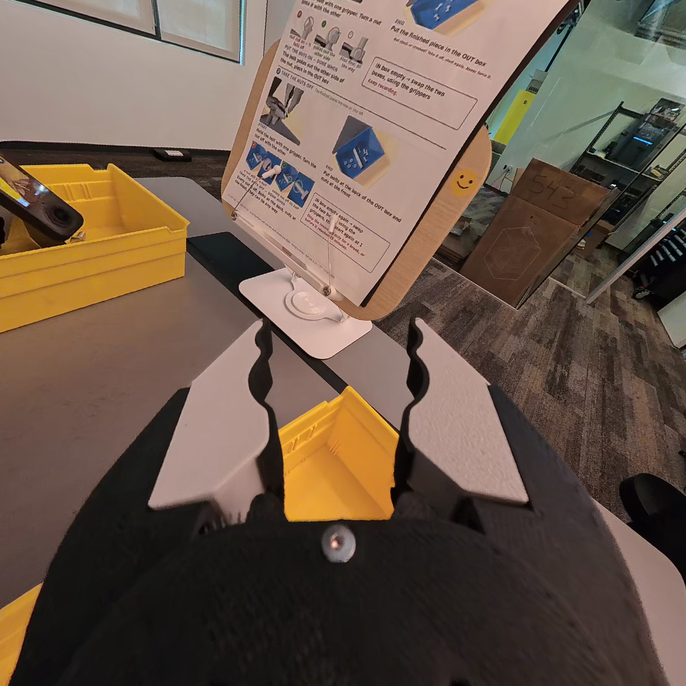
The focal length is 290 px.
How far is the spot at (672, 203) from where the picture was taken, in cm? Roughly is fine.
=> 454
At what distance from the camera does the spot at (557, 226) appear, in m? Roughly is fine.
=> 2.06
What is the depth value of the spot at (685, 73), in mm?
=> 3855
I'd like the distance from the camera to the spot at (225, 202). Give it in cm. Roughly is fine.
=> 44
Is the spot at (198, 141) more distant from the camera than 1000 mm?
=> Yep.
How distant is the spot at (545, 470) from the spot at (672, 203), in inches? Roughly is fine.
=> 282
